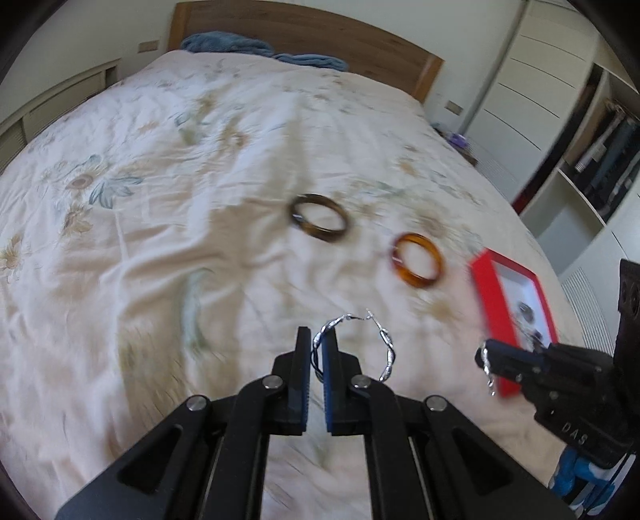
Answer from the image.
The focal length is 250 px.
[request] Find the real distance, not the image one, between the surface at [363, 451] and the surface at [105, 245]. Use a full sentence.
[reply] The vector from the surface at [363, 451] to the surface at [105, 245] has a length of 28.9 cm.
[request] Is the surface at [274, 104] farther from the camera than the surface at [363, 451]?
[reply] Yes.
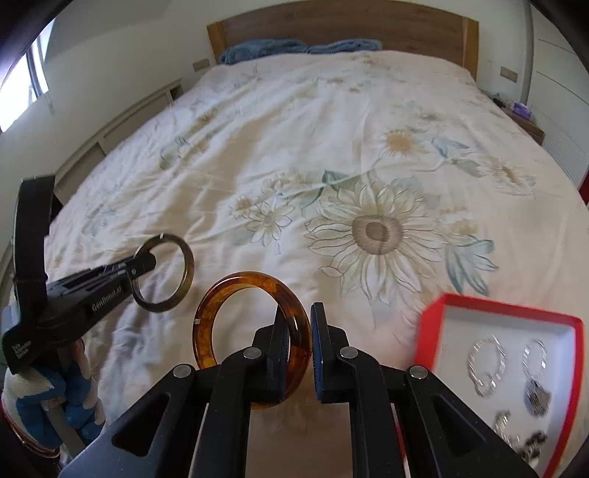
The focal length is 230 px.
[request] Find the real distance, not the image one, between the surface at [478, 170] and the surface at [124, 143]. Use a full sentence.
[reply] The vector from the surface at [478, 170] to the surface at [124, 143] has a length of 117.2 cm.
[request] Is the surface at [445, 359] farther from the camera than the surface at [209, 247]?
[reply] No.
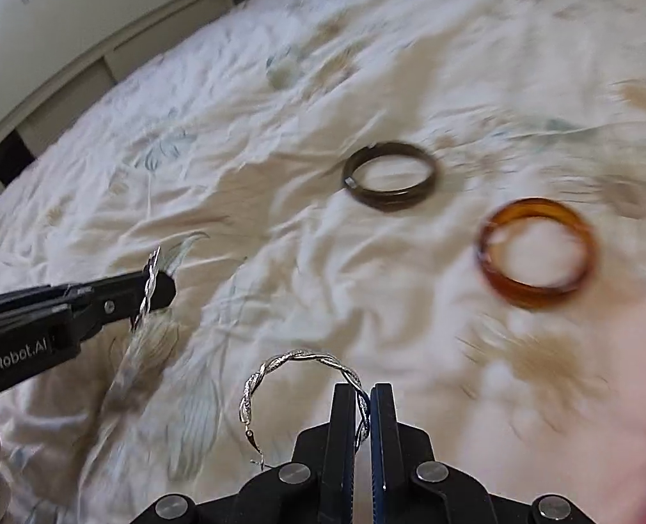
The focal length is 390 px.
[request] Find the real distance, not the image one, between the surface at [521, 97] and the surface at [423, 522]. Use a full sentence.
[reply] The vector from the surface at [521, 97] to the surface at [423, 522] has a length of 38.8 cm.
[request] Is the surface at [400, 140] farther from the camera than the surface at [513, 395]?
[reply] Yes.
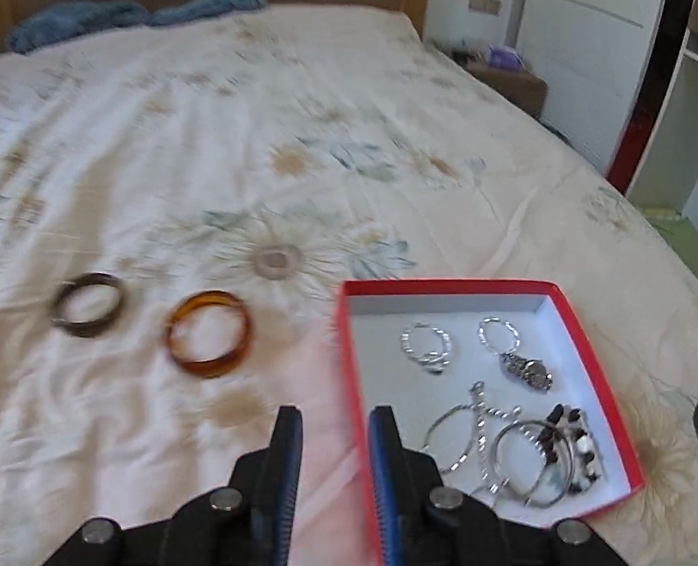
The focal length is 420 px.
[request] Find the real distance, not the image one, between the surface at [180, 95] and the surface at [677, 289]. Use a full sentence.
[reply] The vector from the surface at [180, 95] to the surface at [677, 289] has a length of 87.6 cm.
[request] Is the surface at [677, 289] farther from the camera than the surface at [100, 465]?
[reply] Yes.
